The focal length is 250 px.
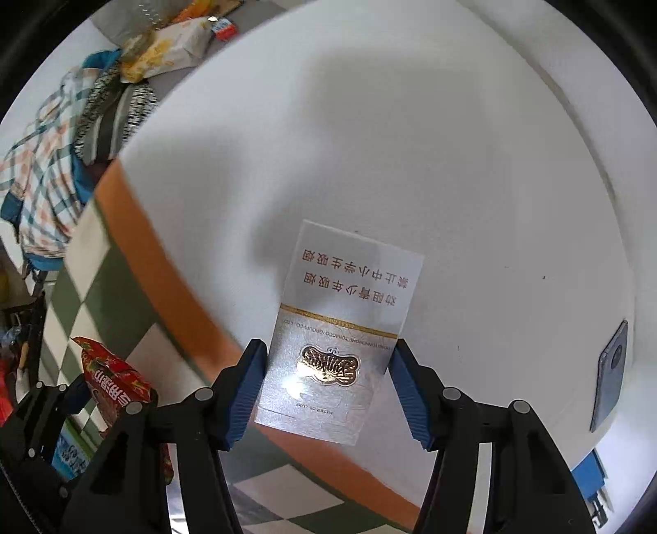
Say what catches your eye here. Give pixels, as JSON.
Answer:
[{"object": "grey phone", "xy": [612, 370]}]

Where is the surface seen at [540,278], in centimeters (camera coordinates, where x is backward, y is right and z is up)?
(-11.8, 13.6, 0.0)

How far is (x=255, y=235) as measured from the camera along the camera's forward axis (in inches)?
4.89

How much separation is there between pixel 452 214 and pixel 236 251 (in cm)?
11.5

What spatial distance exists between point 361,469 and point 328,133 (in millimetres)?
209

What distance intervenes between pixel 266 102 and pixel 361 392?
0.162 meters

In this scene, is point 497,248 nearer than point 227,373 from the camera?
No

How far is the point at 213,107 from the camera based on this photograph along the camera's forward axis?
11.7 centimetres

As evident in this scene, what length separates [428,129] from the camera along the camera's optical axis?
113 millimetres

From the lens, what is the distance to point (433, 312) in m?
0.124

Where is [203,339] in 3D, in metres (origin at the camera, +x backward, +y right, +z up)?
(-0.132, -0.071, -0.035)

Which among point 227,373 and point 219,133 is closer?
point 227,373

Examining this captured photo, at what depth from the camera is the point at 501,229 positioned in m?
0.117

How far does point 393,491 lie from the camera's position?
5.49 inches

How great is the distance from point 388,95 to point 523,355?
0.181m

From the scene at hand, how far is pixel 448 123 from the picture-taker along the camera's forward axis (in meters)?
0.112

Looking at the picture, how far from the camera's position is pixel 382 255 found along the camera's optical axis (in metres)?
0.104
